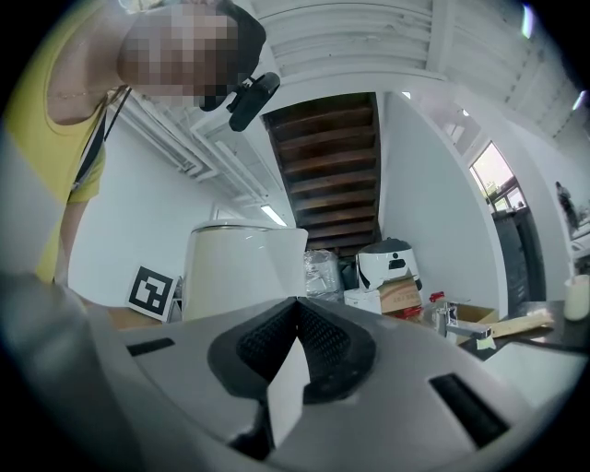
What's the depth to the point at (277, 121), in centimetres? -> Somewhere near 139.2 cm.
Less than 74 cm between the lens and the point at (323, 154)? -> No.
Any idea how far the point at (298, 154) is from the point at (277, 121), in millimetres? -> Around 477 mm, point to point.
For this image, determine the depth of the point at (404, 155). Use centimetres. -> Depth: 109.9 cm.
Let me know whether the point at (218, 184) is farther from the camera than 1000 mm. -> Yes.
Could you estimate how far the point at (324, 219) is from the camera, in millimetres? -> Depth: 2152 mm.
